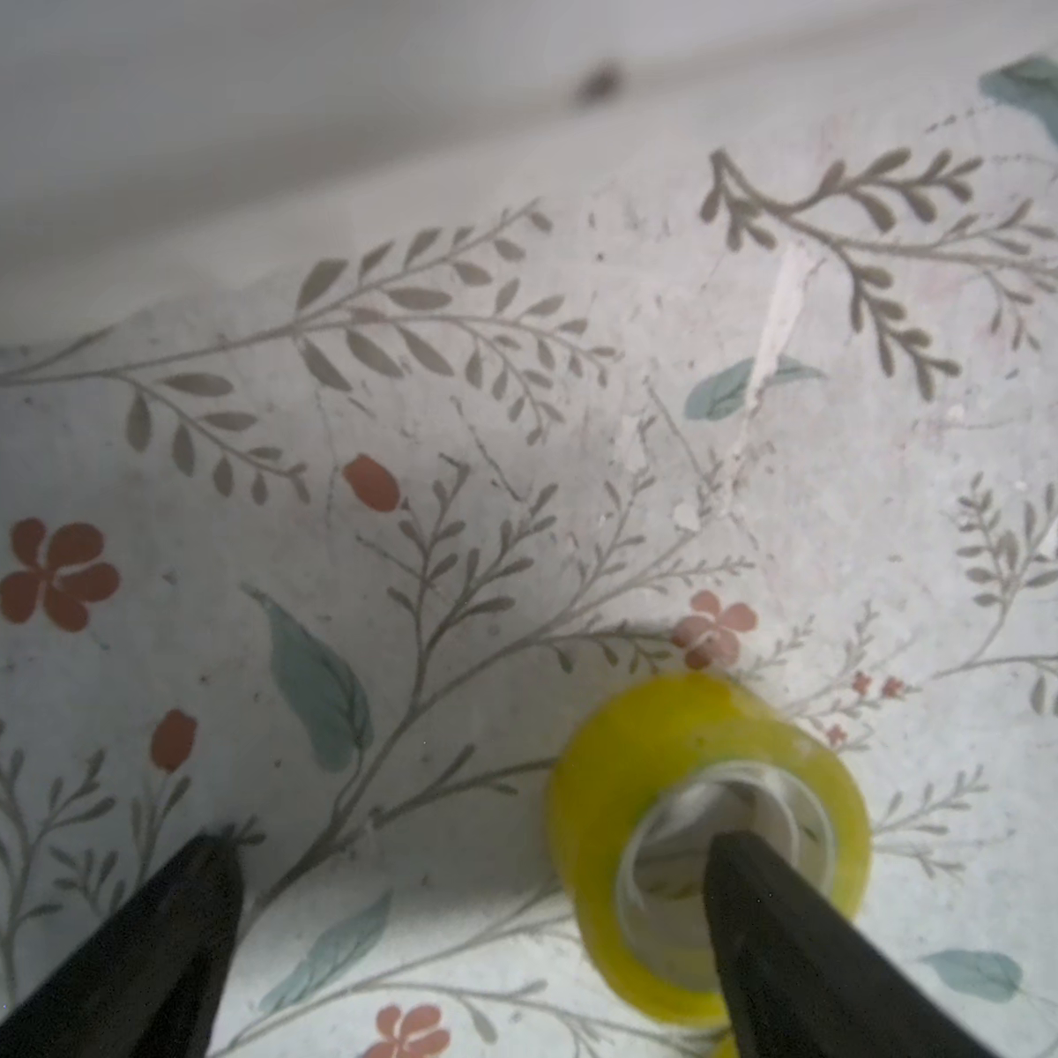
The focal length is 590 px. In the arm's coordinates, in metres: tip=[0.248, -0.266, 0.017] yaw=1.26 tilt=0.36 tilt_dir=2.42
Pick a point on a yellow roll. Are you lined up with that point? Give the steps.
Yellow roll: pixel (687, 729)
Where the gripper would land: (460, 835)
Gap right in the picture ≈ 0.033 m
Gap up in the picture ≈ 0.023 m
Picture right, in the arm's axes = (cos(yaw), sin(yaw)) = (cos(1.26), sin(1.26)) = (0.306, 0.952)
Picture up, in the arm's axes = (-sin(yaw), cos(yaw)) = (-0.952, 0.306)
Move = gap right · picture right + gap up · picture up = 0.033 · (0.306, 0.952) + 0.023 · (-0.952, 0.306) = (-0.012, 0.038) m
Goal = tip + move = (0.248, -0.266) + (-0.012, 0.038) = (0.236, -0.228) m
Length of the move = √((-0.012)² + 0.038²) = 0.040 m
Lined up (within 0.02 m)? 0.040 ≥ 0.02, so no
